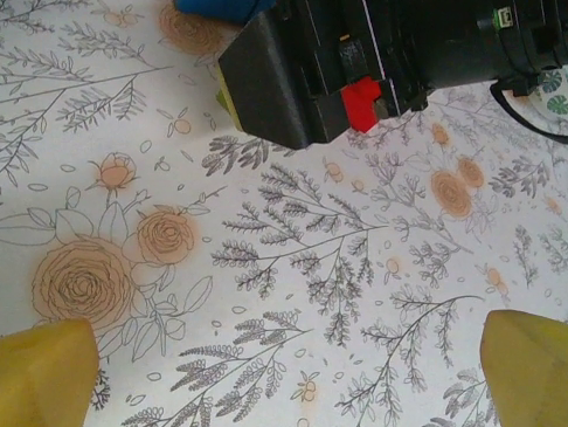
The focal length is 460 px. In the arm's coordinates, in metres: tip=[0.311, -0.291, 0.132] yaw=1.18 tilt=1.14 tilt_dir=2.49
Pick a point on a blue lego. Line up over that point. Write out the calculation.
Blue lego: at (233, 0)
Where the gripper would land: (146, 411)
Offset right in the image ≈ 0.009 m
Offset up in the image ≈ 0.232 m
Image right, in the arm's axes = (cos(yaw), sin(yaw)) = (cos(1.18), sin(1.18)) = (0.381, 0.925)
Image up, in the arm's axes = (-sin(yaw), cos(yaw)) = (-0.925, 0.381)
Move = offset right * image right + offset up * image up = 0.009 * (0.381, 0.925) + 0.232 * (-0.925, 0.381) = (-0.211, 0.097) m
Goal = tip + move = (0.311, -0.291) + (-0.211, 0.097) = (0.100, -0.194) m
Distance to move = sqrt((-0.211)^2 + 0.097^2) = 0.232 m
Lined up already (within 0.02 m)? 0.232 >= 0.02, so no
